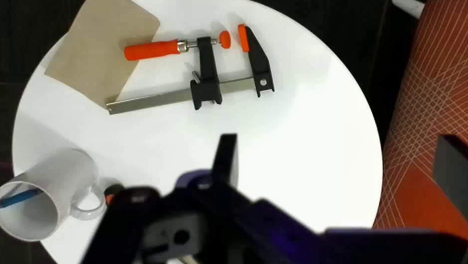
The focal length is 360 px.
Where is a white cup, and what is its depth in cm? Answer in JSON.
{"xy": [69, 175], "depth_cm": 53.1}
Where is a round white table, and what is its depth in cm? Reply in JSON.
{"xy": [292, 135], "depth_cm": 57.6}
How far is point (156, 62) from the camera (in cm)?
54.8
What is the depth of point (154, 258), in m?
0.106
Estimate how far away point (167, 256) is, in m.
0.115
